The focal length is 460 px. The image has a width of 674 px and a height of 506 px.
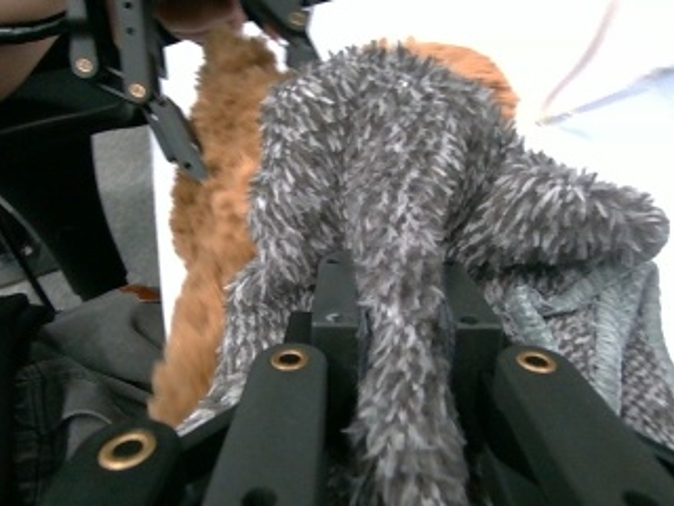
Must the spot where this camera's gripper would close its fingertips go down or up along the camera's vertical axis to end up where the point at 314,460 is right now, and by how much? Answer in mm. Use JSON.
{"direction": "down", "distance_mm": 16}

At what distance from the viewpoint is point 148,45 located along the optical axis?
0.622ft

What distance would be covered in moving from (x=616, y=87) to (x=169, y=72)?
400 mm

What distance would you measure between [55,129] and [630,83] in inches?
18.23

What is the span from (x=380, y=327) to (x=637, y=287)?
0.060 m

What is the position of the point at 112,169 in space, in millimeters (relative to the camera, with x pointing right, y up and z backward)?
(-737, 273, -1505)

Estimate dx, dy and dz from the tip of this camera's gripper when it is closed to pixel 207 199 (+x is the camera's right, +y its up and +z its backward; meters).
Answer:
(-0.064, 0.029, -0.078)

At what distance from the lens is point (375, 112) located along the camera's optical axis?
0.103 meters

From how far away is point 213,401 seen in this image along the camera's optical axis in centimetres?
8.7

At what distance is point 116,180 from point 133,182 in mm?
66

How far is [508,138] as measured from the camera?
0.104 metres

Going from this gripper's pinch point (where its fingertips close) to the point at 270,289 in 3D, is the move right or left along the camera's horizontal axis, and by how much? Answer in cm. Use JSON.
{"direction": "left", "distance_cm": 2.4}

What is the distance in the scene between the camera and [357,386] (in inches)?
2.92

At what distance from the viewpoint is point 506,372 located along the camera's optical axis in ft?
0.214

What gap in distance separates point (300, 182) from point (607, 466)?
0.077 meters

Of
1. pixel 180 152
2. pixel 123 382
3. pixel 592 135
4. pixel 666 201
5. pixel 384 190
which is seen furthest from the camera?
pixel 123 382

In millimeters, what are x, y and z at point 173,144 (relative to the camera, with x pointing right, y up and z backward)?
(-67, 45, -189)

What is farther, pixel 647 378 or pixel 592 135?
pixel 592 135

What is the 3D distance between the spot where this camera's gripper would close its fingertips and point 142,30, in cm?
15.2

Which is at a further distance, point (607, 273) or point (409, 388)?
point (607, 273)

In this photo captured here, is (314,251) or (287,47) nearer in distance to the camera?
(314,251)

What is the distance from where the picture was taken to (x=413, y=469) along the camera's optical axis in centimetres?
6.3

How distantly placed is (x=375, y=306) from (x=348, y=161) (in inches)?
1.53

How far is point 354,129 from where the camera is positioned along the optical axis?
0.106m

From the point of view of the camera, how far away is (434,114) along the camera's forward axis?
0.097 meters

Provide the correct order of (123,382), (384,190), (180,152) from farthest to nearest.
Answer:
(123,382), (180,152), (384,190)

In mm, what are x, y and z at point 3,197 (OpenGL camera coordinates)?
(-310, 52, -424)
